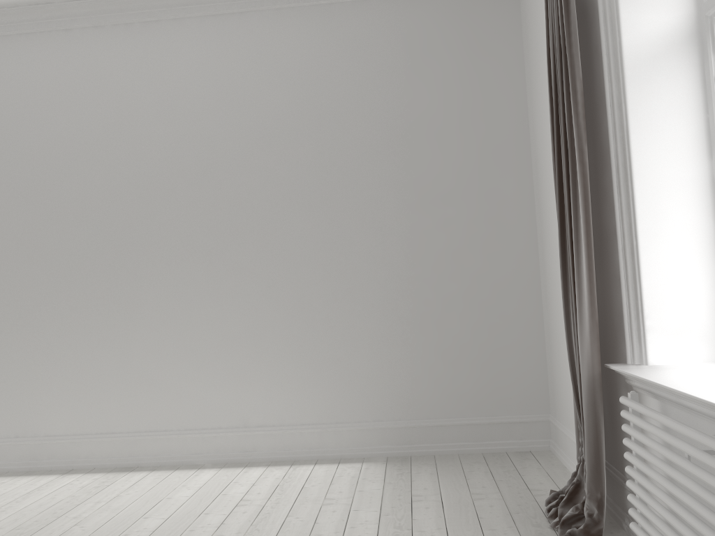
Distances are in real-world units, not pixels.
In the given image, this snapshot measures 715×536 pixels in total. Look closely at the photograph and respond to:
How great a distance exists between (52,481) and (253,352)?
1.40 meters

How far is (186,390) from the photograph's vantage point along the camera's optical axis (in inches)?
156

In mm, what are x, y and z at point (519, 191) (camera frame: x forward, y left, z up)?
(3834, -1005, 473)

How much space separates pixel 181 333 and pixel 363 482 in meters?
1.52

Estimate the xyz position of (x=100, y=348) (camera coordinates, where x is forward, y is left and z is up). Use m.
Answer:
(4.01, 1.67, -0.52)

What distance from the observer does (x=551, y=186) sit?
338 cm

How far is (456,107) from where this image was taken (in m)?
3.89

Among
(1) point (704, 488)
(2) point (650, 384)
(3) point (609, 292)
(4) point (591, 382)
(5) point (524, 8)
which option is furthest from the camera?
(5) point (524, 8)

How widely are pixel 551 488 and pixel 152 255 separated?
8.97 feet

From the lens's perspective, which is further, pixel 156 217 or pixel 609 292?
pixel 156 217

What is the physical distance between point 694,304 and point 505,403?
1.72 metres

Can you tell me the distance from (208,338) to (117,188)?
1153 millimetres

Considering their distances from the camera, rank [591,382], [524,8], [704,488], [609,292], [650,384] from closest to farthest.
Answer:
[704,488] < [650,384] < [591,382] < [609,292] < [524,8]

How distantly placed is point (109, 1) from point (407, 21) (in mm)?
1939

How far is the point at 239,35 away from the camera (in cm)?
402

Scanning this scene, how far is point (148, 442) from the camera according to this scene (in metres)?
3.95

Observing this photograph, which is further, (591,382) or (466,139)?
(466,139)

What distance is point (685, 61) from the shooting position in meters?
2.28

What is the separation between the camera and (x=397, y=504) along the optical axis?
2.92 metres

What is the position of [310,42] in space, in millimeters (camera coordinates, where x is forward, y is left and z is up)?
(3982, 303, 1453)

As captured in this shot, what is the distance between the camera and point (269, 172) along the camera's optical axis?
3.97m

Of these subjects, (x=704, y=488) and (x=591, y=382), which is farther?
(x=591, y=382)

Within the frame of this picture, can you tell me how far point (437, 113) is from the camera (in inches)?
153
